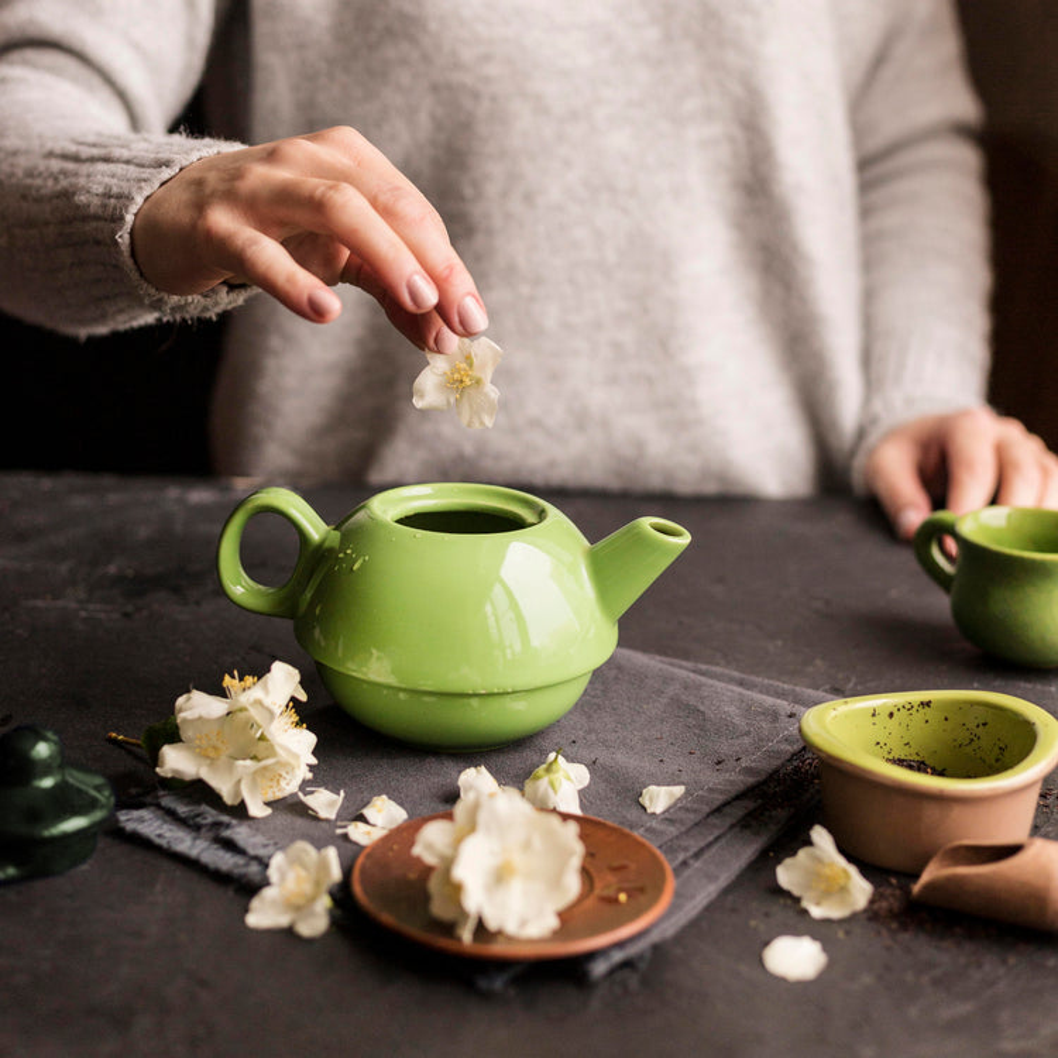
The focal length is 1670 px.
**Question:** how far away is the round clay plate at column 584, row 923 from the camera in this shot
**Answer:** ~0.590 m.

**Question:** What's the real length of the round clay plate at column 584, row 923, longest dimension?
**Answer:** ~0.115 m.

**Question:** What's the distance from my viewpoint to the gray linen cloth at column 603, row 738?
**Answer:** ~0.746 m.

